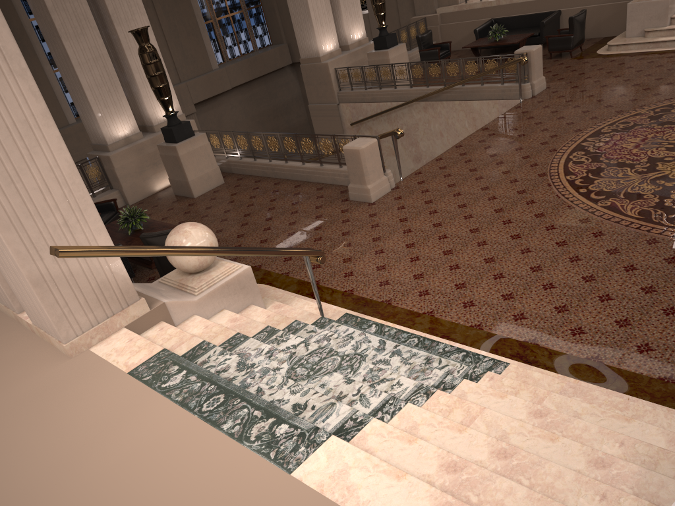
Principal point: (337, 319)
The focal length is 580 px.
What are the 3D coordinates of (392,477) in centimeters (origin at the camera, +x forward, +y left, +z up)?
(286, -27, -78)

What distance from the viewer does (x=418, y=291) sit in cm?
611

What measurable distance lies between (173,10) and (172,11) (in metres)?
0.03

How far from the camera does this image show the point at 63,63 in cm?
1024

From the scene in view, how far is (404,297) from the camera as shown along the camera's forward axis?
6.07 metres

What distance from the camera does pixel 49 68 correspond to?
1586cm

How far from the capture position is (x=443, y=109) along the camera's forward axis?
1225cm

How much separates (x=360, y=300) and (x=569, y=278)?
2.11m

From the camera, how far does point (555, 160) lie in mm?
8204

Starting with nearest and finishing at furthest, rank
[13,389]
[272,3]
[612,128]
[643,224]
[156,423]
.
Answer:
[156,423], [13,389], [643,224], [612,128], [272,3]

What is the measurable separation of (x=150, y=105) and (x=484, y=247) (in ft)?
25.4

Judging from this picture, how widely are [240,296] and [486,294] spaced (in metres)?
2.43

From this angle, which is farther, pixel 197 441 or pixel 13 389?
pixel 13 389

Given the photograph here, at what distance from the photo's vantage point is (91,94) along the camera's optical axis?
10.4 metres

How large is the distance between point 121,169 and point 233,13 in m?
12.1

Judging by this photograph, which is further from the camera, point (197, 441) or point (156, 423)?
point (156, 423)

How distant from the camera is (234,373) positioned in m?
4.15

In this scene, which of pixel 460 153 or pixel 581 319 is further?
pixel 460 153

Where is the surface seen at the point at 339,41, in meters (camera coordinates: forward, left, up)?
(14.55, -0.06, 6.96)

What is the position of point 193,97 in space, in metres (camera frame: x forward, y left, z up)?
(18.62, 4.62, 7.14)

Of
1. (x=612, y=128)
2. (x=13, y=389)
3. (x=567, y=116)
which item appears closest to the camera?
(x=13, y=389)

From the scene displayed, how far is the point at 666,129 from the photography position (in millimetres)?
8226

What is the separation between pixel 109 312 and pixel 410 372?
248 centimetres
